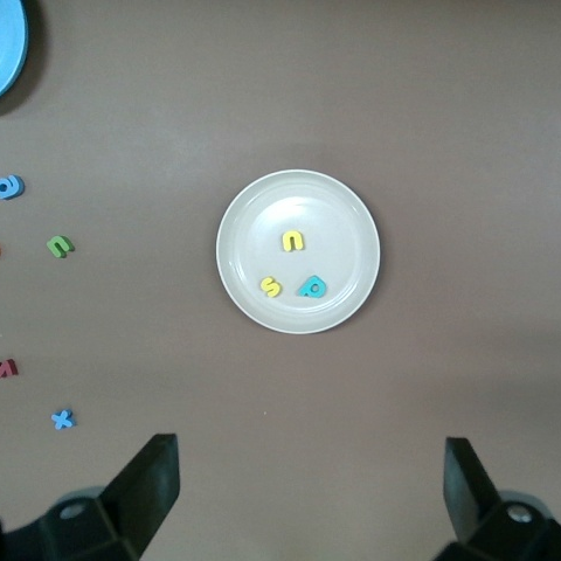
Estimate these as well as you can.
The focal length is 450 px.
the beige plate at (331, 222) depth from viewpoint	0.557 m
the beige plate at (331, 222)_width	0.200 m
